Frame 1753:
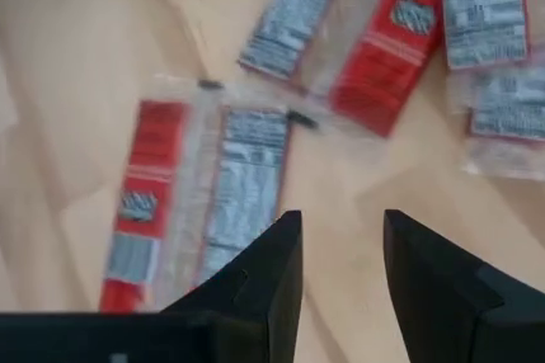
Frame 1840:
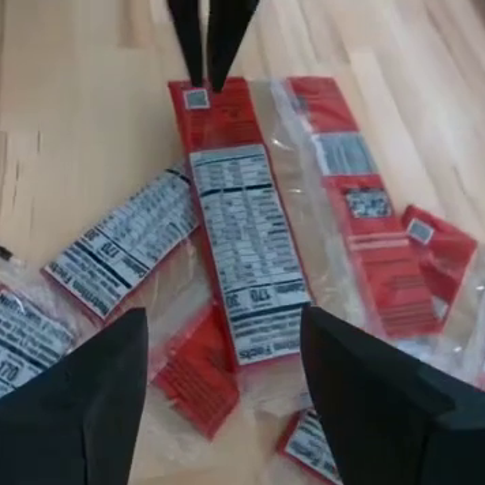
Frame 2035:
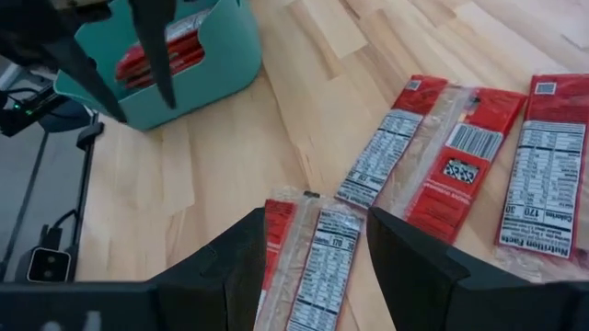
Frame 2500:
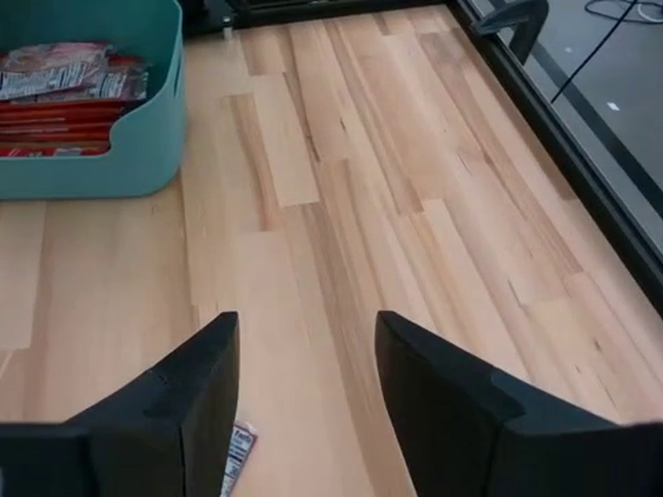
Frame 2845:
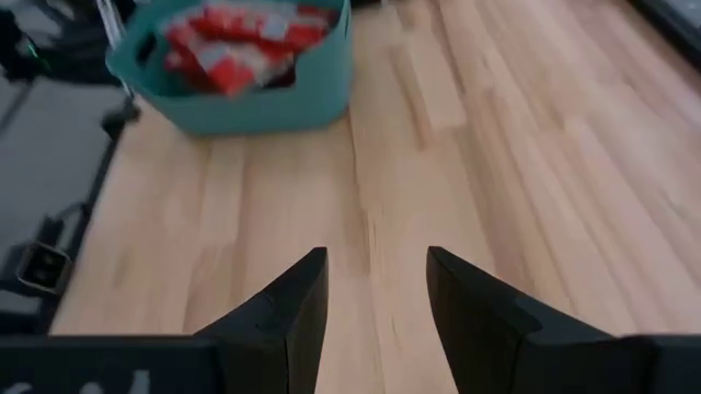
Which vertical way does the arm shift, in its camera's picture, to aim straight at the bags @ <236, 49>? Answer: Shift up, then it points at the bags @ <236, 49>.
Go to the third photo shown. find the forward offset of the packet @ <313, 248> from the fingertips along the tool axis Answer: Roughly 131 millimetres.
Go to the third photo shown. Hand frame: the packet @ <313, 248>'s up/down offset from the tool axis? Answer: 108 millimetres down in the tool frame.
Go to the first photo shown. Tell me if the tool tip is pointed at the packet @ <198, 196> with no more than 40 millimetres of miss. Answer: no
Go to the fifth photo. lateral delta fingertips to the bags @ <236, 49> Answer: Probably 139 millimetres to the left.
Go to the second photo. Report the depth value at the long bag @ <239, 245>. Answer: Around 212 millimetres.
